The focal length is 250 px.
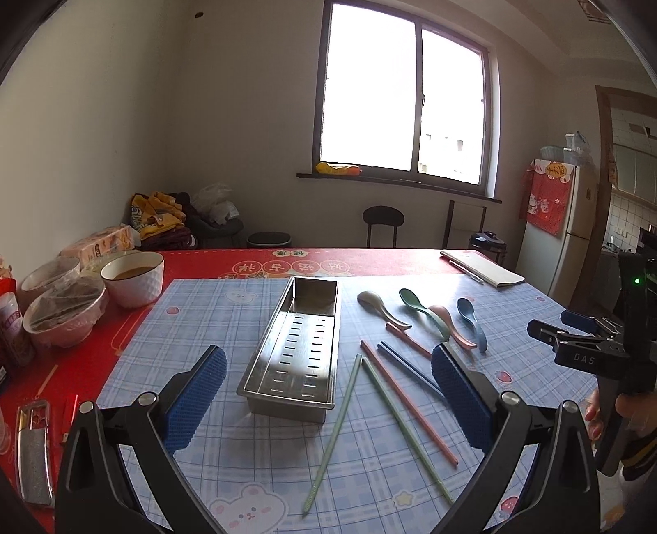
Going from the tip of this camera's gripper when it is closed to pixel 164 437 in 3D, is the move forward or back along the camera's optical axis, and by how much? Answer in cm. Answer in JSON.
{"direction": "back", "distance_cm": 7.5}

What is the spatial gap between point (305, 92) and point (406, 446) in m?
1.533

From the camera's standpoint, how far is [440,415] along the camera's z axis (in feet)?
0.782

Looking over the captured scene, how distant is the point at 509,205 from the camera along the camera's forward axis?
63.80 inches

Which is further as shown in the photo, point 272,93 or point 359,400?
point 272,93

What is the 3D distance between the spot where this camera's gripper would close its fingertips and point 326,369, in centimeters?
20.2

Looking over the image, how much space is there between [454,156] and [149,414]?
6.727 ft

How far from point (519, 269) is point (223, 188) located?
7.245 ft

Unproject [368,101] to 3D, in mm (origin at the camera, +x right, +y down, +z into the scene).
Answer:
(264, -1098, 1332)

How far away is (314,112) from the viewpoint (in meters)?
1.207

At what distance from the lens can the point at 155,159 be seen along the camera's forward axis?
98.0cm

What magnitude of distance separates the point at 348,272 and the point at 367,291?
134 mm

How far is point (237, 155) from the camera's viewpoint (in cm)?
121.6

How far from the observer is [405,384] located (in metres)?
0.289

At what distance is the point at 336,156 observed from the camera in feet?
4.765

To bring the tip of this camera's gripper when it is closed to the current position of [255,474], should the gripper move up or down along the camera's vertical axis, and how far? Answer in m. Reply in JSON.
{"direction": "down", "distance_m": 0.148}

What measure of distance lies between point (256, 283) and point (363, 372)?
1.013 feet

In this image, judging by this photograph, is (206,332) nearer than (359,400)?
No

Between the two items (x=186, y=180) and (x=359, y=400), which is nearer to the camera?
(x=359, y=400)

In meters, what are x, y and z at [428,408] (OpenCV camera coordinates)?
(0.119, 0.159, 0.250)

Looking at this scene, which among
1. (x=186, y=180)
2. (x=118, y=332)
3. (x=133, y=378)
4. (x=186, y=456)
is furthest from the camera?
(x=186, y=180)

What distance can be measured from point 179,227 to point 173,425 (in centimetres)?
94.5

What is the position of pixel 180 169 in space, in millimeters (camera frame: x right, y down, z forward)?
(-819, -585, 1164)

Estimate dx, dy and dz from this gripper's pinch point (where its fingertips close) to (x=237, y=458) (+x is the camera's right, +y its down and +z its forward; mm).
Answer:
(-84, 141, 51)

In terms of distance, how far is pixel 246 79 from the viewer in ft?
3.450

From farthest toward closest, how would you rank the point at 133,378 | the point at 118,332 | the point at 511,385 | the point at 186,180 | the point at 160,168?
the point at 186,180 → the point at 160,168 → the point at 118,332 → the point at 511,385 → the point at 133,378

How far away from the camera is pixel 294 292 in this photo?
1.559ft
